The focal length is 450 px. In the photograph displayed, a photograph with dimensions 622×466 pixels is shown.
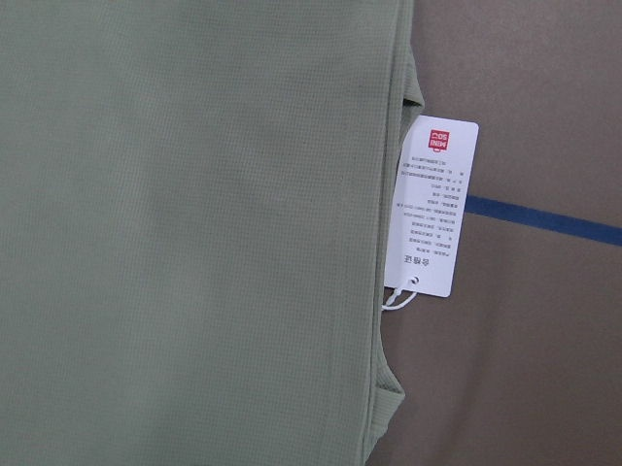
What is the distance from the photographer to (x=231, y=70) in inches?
10.43

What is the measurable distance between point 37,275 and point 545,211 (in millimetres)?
296

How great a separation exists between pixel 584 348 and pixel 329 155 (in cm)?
17.7

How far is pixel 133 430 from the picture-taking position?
0.839 feet

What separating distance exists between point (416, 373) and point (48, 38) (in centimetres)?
29.6

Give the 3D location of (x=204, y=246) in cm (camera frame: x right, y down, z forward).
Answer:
(-6.2, 0.8, 26.0)

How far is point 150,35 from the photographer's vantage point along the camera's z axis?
10.61 inches

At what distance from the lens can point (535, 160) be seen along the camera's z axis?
0.831ft

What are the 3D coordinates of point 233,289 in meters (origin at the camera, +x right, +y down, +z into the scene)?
(-0.045, 0.033, 0.257)

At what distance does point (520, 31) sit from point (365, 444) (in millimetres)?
251

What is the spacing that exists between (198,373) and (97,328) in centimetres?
6.5

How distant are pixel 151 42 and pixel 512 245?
24.2 centimetres

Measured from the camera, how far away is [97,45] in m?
0.271

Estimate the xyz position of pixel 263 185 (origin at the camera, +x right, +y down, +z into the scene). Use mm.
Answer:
(-28, -26, 259)

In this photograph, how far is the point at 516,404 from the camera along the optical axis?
24.8 centimetres

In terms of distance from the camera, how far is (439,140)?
25.7 centimetres

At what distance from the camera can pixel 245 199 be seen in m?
0.260

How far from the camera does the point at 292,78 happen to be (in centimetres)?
26.1
